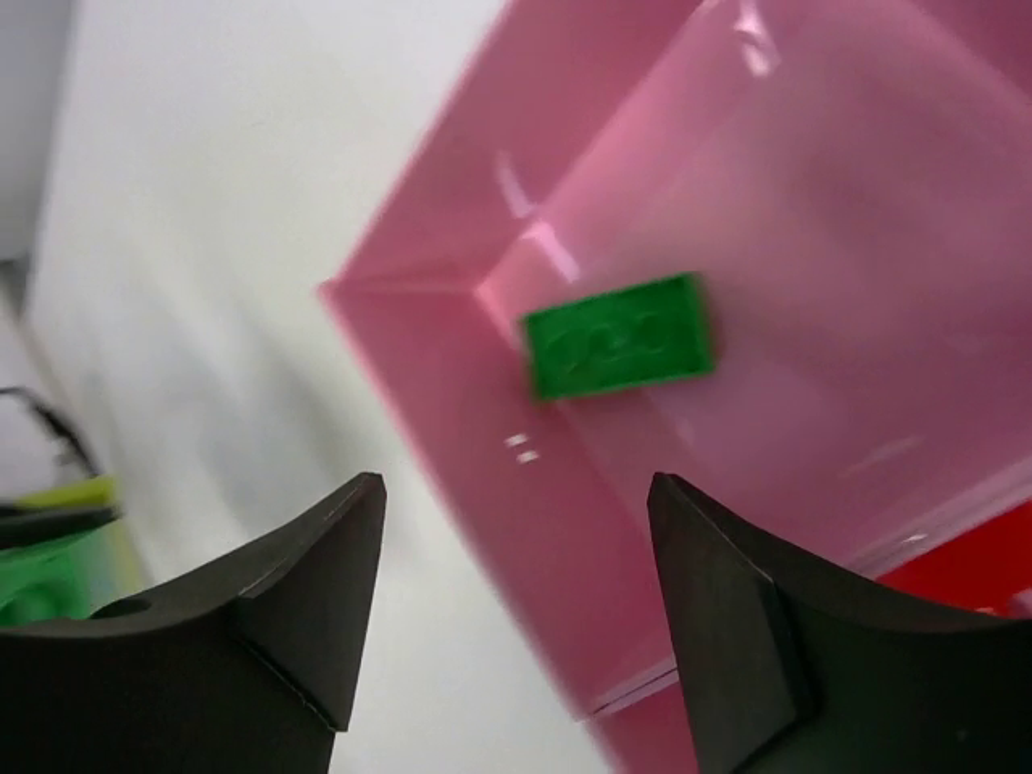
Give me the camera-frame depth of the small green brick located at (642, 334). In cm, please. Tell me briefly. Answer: It's 20.0 cm away.
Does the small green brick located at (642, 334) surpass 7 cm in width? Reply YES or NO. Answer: NO
